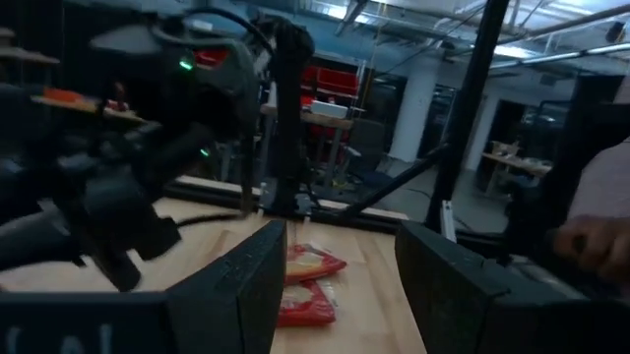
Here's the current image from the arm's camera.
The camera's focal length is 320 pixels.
<question>How do I reposition the tool tip sideways and up or down so it's aimed at the red packet at [307, 310]? [millimeters] Return JSON. Count right and down as positive.</question>
<answer>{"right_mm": -23, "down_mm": 248}</answer>
<question>Along the line the hand is pointing, how far ahead of the fingertips does the red packet at [307, 310] lie? [millimeters] Return JSON.</question>
<answer>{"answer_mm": 237}</answer>
